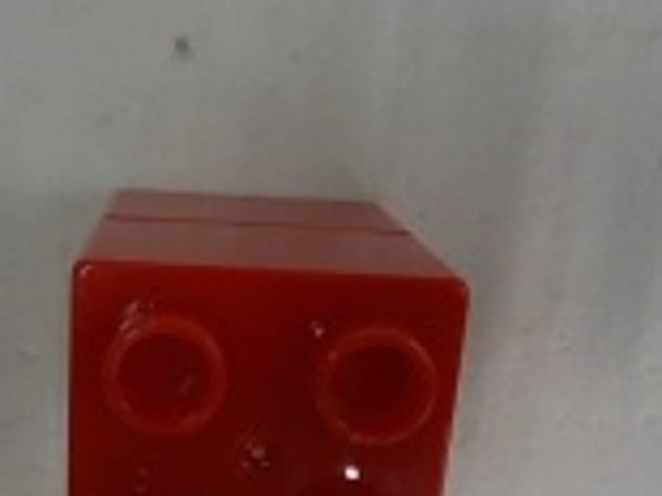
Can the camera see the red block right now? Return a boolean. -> true
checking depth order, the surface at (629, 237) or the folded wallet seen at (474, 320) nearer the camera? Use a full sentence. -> The camera can't see the folded wallet from here.
